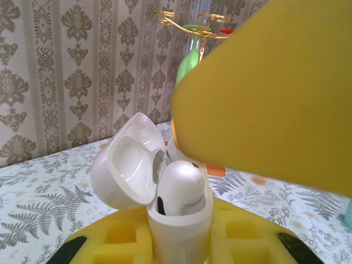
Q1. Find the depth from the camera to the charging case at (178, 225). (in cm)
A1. 5.8 cm

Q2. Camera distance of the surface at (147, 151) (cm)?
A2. 8.5 cm

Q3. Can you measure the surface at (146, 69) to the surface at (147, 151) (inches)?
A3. 24.8 in

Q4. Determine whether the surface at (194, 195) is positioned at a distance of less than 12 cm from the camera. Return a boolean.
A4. True

